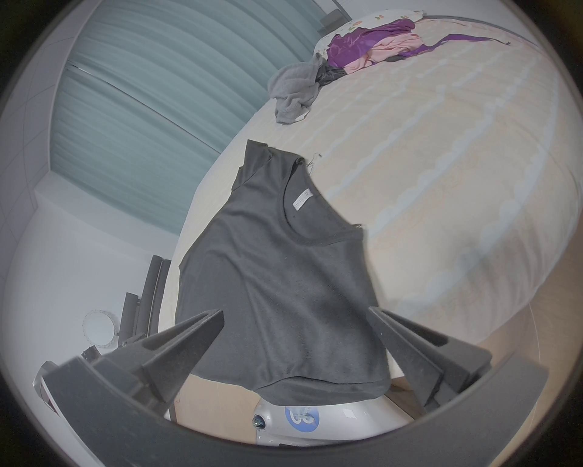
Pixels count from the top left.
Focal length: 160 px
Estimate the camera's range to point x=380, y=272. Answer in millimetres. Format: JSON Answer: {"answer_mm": 123}
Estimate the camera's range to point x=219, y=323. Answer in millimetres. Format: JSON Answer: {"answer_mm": 86}
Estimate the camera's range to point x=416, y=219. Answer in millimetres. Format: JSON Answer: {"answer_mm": 116}
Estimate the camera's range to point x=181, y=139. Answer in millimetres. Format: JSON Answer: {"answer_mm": 1251}
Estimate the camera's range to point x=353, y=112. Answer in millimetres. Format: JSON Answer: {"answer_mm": 229}
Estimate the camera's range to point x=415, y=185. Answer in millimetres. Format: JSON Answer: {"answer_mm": 124}
